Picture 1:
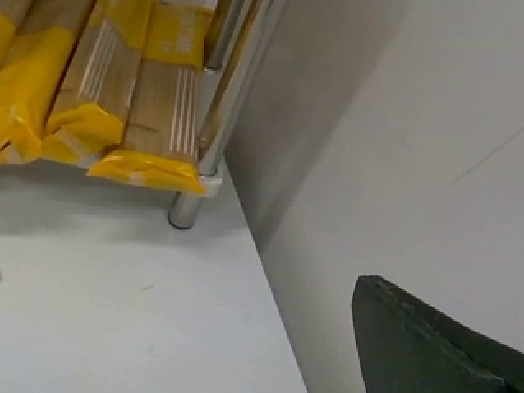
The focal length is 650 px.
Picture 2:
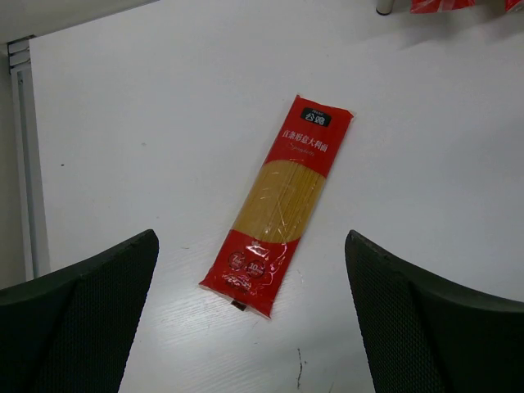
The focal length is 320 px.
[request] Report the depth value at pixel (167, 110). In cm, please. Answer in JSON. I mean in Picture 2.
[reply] {"result_cm": 48.4}
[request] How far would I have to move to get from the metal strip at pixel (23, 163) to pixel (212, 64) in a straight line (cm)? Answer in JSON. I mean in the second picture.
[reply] {"result_cm": 32.9}
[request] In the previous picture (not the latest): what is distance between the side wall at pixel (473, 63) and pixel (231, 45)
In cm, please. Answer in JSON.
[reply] {"result_cm": 28.9}
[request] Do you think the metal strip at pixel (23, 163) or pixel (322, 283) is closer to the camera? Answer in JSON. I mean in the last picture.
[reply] {"result": "pixel (322, 283)"}
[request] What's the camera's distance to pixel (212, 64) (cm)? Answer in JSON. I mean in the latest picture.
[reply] {"result_cm": 50.9}
